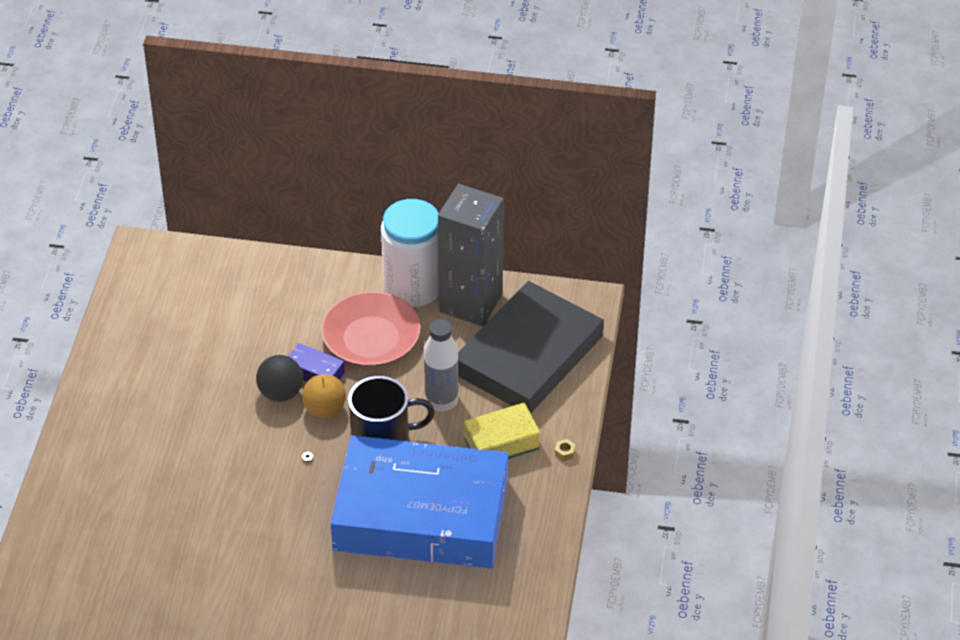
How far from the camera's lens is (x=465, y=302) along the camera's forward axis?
3.524 meters

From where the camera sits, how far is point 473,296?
11.506 ft

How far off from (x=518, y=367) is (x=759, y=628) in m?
0.957

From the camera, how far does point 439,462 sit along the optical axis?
329.8 cm

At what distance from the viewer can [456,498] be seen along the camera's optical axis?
3.256 meters

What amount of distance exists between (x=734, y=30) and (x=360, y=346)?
1967 mm

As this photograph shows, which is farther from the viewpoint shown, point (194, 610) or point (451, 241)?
point (451, 241)

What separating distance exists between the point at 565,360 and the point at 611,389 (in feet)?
2.368

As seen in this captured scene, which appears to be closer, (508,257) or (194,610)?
(194,610)

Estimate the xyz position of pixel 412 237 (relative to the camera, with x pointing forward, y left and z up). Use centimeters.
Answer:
(346.6, 9.6, 11.7)

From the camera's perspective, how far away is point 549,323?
3.502 metres

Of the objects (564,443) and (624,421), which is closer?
(564,443)

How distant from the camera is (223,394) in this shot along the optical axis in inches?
136.10

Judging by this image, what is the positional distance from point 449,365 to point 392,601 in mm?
353

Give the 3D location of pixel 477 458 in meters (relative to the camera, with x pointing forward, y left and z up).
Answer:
(3.303, 0.003, -0.187)

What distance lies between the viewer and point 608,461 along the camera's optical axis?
4.309 metres

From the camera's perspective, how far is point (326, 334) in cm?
350.7
